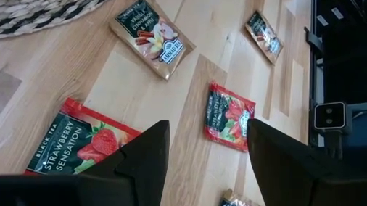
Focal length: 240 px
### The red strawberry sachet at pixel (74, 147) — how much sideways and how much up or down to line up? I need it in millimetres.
left: 93 and down: 43

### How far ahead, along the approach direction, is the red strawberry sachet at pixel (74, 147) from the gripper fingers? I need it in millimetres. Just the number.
50

